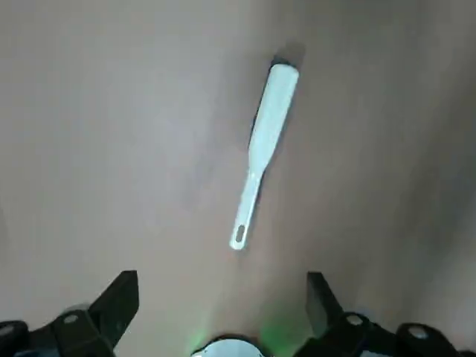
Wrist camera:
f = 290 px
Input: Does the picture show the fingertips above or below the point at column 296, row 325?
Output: Above
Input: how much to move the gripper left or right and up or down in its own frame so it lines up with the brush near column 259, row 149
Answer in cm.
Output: 3 cm to the right, 7 cm up
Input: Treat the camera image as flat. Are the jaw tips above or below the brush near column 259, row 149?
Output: Below
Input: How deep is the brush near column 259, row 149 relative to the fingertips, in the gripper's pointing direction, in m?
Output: Roughly 0.28 m
